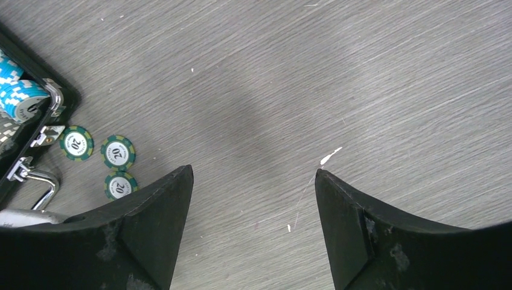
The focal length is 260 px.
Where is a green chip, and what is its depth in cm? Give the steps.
Location: (77, 142)
Edges: (66, 128), (87, 157)
Apparent size = √((87 - 66)² + (157 - 128)²) = 36 px
Actual size ≈ 4.0 cm
Distance from the camera = focal length · actual size / apparent size = 260 · 4.0 / 36 = 28.9 cm
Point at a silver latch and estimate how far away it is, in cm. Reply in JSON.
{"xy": [50, 132], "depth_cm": 26.4}
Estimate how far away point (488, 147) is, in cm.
24.9
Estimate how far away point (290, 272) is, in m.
0.289
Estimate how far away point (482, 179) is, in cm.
25.4
